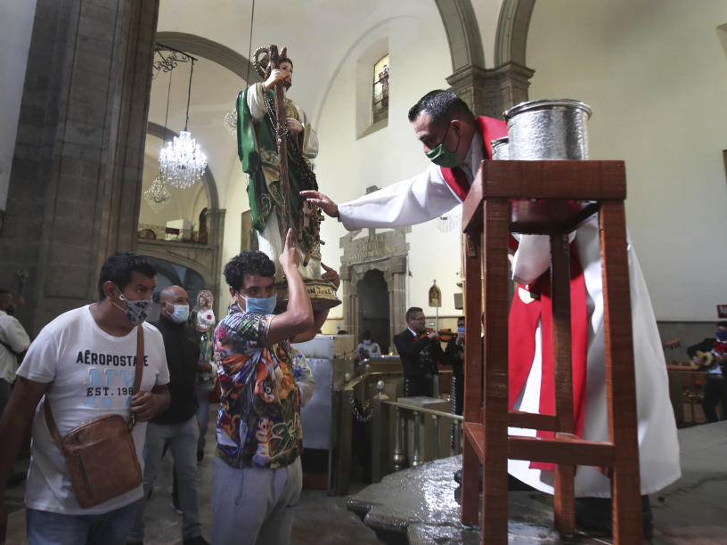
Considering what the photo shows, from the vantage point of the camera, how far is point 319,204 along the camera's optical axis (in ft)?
6.07

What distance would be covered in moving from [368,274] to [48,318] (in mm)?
10245

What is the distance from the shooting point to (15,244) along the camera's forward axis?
5.40 m

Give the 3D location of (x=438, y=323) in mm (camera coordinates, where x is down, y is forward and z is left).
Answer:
(1206, 11082, -1776)

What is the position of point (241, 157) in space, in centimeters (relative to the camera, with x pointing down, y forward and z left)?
(-60, 250, 64)

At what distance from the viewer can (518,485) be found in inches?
66.0

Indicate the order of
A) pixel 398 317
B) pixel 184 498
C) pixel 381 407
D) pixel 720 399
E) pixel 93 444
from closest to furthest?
pixel 93 444 < pixel 184 498 < pixel 381 407 < pixel 720 399 < pixel 398 317

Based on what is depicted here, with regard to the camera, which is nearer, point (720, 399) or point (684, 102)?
point (720, 399)

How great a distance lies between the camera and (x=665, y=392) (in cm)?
111

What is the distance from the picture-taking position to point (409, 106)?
12219mm

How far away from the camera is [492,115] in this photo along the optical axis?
920 centimetres

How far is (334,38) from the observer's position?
15.0m

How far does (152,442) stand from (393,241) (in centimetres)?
996

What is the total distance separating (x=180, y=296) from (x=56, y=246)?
2.01 m

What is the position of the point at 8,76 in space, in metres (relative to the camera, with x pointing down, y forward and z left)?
(-2.19, 5.40, 3.95)

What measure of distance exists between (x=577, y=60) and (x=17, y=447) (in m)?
11.5

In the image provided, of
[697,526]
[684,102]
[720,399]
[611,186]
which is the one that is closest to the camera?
[611,186]

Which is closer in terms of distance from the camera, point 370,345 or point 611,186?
point 611,186

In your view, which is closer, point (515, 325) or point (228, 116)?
point (515, 325)

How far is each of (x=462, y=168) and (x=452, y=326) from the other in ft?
31.2

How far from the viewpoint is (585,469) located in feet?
3.93

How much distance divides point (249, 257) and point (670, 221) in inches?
374

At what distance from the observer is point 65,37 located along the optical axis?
17.8 ft
